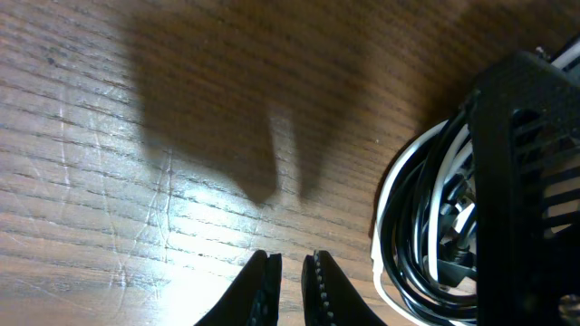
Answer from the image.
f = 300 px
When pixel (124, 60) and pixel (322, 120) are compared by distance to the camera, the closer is pixel (124, 60).
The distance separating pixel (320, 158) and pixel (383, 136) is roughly 2.5 cm.
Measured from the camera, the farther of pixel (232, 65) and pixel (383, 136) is pixel (383, 136).
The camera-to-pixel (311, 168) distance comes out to 10.8 cm.
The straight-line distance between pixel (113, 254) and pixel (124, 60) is 6.9 cm.
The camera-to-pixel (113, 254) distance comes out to 10.5 cm.
